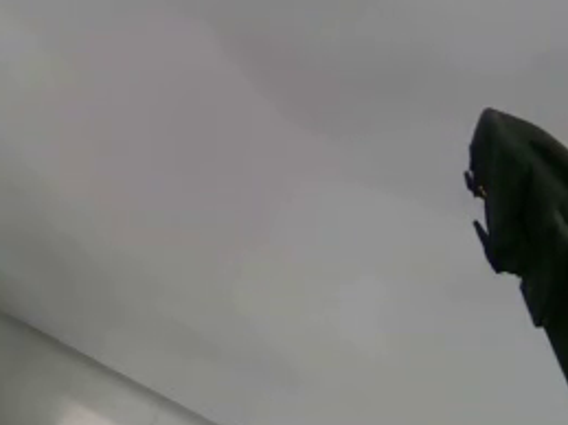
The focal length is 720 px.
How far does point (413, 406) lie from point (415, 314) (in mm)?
89

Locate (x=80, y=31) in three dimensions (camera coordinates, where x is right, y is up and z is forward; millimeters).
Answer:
(-70, 62, 237)

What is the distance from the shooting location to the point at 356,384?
14.81 inches

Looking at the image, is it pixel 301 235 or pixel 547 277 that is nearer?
pixel 547 277

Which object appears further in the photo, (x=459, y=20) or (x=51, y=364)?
(x=51, y=364)

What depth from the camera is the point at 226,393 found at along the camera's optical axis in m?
0.475

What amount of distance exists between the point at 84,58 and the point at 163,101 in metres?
0.033

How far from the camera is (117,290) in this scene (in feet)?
1.371

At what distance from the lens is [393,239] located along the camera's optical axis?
0.870 feet

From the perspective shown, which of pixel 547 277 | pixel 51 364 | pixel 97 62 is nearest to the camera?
pixel 547 277

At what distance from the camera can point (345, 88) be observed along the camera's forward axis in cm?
21.2

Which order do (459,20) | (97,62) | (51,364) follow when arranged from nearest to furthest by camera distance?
(459,20)
(97,62)
(51,364)

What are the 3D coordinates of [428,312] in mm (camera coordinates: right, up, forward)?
(54, -38, 295)

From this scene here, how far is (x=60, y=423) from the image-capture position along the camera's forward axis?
21.26 inches

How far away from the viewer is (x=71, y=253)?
0.404 meters

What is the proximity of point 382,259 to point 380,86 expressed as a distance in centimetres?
8.9

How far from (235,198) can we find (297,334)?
102mm

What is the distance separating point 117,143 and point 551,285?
0.699 feet

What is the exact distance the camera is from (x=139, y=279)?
38.8 centimetres

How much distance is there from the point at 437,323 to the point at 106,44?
6.56 inches

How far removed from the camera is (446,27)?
0.184 metres

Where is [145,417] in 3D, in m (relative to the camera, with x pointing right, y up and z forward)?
(-0.106, -0.155, 0.550)
